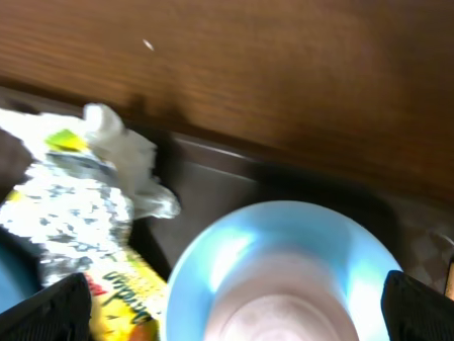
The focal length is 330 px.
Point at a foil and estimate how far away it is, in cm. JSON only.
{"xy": [66, 210], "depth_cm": 18.2}
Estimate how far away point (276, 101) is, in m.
0.222
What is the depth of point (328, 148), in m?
0.212
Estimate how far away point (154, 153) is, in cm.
21.0
